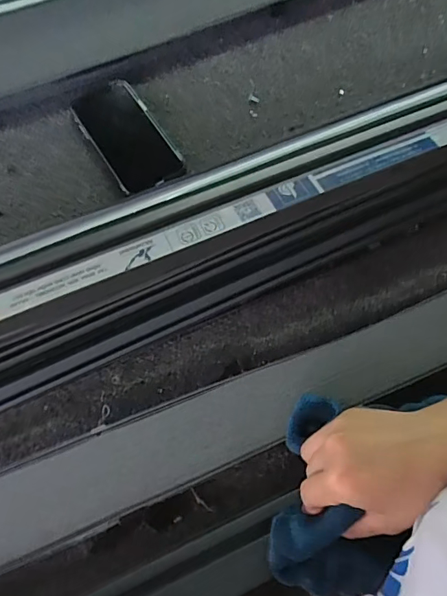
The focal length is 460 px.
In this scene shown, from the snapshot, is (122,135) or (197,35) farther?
(197,35)

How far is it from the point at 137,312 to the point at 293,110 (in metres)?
0.297

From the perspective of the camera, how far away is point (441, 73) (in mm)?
551

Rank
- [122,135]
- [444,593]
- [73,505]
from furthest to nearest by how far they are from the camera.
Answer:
1. [122,135]
2. [73,505]
3. [444,593]

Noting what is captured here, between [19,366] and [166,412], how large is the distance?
0.128 metres

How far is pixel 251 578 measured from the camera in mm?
340

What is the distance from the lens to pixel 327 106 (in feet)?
1.725

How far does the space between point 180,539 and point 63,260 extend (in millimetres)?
245

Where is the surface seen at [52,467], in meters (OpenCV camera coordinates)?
(-0.134, 0.133, 0.361)

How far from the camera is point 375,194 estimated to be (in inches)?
17.48

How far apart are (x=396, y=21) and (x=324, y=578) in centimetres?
61.5

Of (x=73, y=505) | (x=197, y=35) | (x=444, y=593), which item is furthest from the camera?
(x=197, y=35)

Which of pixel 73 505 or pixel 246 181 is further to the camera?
pixel 246 181

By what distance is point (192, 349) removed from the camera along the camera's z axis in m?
0.422

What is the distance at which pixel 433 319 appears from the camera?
0.416 meters

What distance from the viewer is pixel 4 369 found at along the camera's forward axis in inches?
14.97

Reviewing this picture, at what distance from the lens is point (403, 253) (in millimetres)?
465

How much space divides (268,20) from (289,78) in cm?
8.9

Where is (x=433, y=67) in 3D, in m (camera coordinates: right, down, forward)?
(0.252, -0.277, 0.555)

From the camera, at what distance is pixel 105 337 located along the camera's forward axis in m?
0.399

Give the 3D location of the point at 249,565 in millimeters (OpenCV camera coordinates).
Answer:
(20, 200, 344)

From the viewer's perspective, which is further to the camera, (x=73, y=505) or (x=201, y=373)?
(x=201, y=373)

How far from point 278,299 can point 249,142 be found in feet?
0.615
